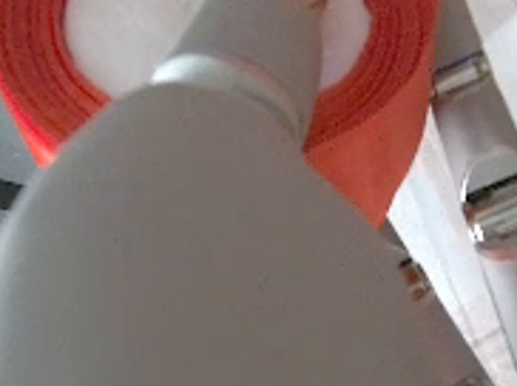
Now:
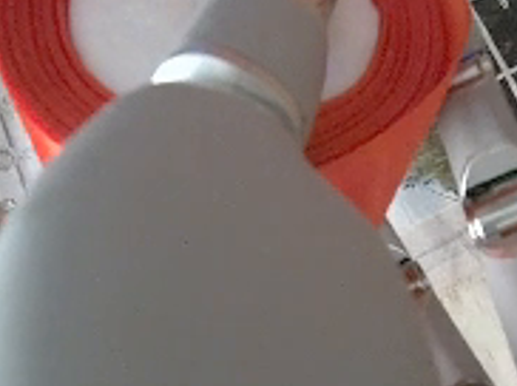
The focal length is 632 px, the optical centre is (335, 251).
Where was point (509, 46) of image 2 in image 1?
out of view
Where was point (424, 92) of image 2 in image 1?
moved
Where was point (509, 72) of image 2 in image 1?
out of view
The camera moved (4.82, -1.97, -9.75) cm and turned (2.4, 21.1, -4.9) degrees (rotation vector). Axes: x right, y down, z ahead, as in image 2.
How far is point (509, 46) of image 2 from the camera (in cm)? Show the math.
In image 1: out of view, so can't triangulate
Estimated depth ≈ 55.4 cm
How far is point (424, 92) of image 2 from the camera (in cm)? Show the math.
In image 1: it moved, so can't triangulate
Estimated depth ≈ 11.6 cm
